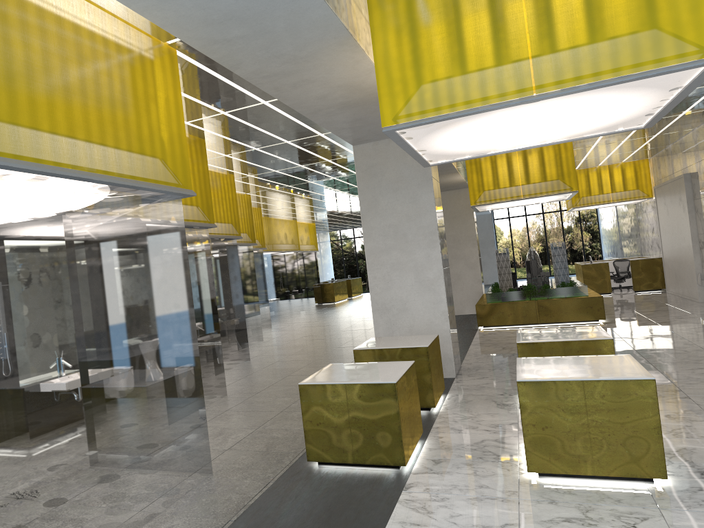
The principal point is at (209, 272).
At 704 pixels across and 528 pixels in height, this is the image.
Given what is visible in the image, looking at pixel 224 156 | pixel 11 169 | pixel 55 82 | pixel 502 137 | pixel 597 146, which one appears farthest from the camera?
pixel 597 146

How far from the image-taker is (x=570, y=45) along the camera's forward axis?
5.80 metres

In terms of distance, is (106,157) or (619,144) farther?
(619,144)

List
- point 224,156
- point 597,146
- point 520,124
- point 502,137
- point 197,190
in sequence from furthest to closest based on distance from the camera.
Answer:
point 597,146 > point 224,156 > point 197,190 > point 502,137 > point 520,124

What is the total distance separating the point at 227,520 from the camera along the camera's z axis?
650 centimetres

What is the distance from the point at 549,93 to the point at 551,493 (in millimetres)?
4190

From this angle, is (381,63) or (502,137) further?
(502,137)

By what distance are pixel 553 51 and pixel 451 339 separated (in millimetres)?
7889

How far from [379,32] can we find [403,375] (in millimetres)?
4279

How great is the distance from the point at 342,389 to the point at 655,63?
4760mm

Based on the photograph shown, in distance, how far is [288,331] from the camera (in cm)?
2614

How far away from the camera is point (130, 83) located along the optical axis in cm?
710

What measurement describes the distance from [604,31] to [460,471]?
5056mm

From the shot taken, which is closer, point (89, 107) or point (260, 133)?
point (89, 107)

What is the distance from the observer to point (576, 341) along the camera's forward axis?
29.4 feet

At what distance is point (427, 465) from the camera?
24.6ft

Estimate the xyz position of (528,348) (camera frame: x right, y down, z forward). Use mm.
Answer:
(5024, 1187, 9251)

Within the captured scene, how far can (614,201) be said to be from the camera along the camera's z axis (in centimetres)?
2669

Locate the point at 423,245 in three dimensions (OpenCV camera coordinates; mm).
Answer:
(4674, -609, 12825)

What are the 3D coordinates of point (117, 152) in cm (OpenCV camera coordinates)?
(-104, -138, 671)

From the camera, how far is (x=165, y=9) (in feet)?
19.0

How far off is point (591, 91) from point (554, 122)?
1405mm

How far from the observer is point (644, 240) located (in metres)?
29.2
